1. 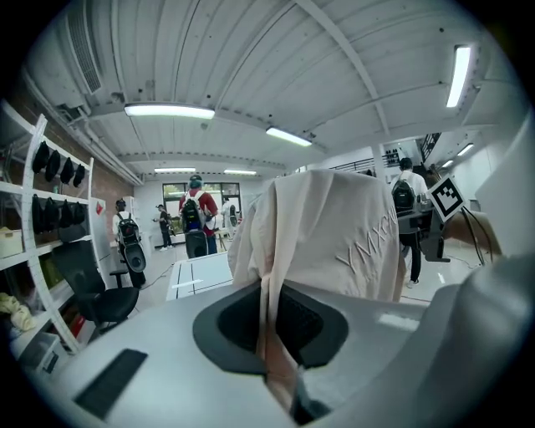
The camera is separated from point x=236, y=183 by 476 centimetres.
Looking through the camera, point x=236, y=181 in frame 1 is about 474 centimetres away.
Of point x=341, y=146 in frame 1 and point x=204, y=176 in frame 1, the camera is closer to point x=341, y=146 in frame 1.
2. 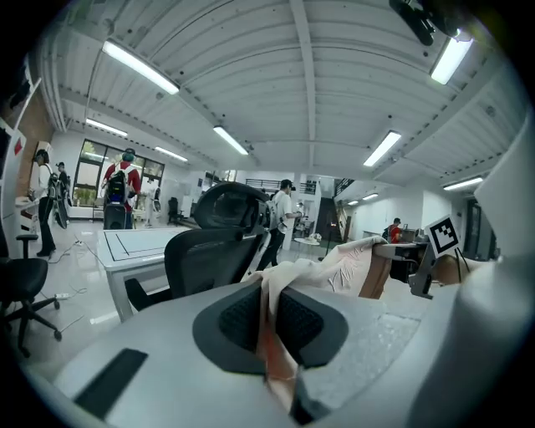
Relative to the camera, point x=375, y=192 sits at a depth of 429 centimetres.
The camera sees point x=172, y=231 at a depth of 100 centimetres.
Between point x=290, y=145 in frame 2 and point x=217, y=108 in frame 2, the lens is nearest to point x=217, y=108 in frame 2.
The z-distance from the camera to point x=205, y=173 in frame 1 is 422 centimetres.
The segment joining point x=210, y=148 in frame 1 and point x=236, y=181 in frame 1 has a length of 181 centimetres.
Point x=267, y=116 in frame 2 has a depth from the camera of 205 centimetres.
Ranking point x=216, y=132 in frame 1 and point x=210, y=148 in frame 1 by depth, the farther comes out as point x=210, y=148 in frame 1.
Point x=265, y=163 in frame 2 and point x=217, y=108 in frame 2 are 270 centimetres apart.
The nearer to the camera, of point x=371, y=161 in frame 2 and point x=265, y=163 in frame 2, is point x=371, y=161 in frame 2.
